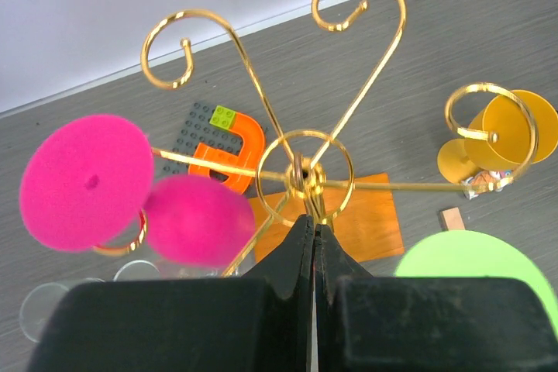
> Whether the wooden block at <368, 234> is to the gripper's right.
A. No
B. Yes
B
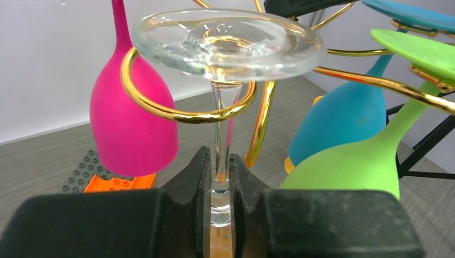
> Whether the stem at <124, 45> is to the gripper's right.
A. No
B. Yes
A
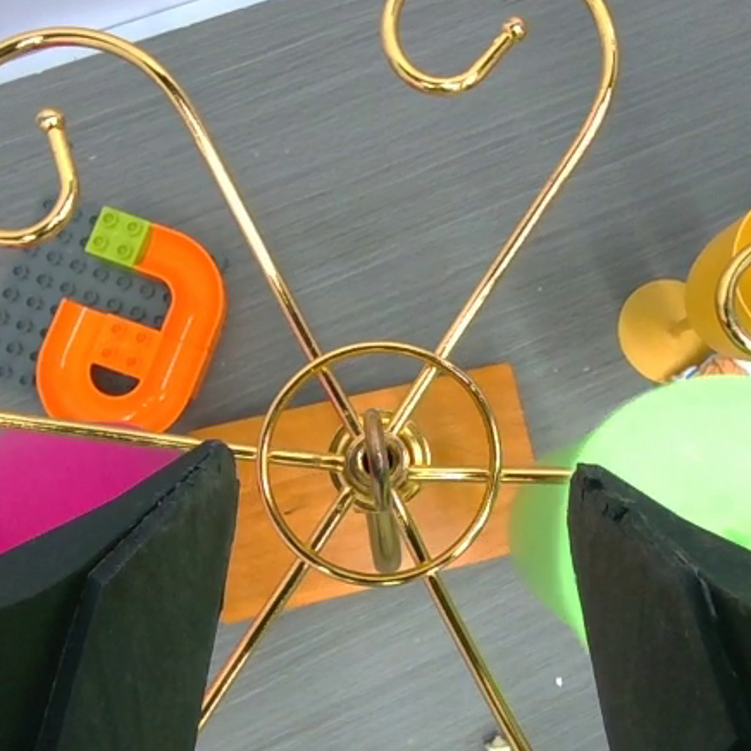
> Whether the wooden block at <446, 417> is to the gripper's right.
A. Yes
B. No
A
